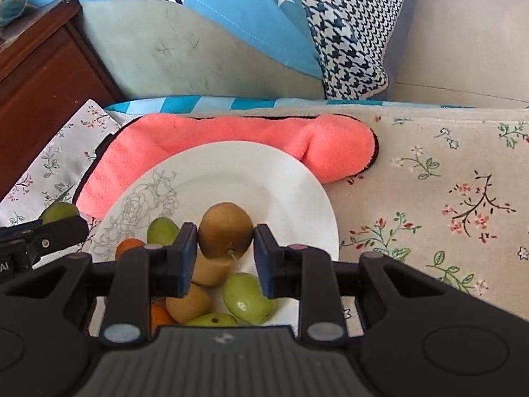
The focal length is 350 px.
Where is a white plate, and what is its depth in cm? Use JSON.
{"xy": [260, 178], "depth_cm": 26.3}
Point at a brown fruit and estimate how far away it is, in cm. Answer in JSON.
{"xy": [226, 228], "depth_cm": 13.7}
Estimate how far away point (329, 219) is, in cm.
21.1
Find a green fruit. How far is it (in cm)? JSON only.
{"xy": [244, 300], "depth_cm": 18.7}
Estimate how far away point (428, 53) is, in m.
0.807
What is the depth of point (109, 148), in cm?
34.8
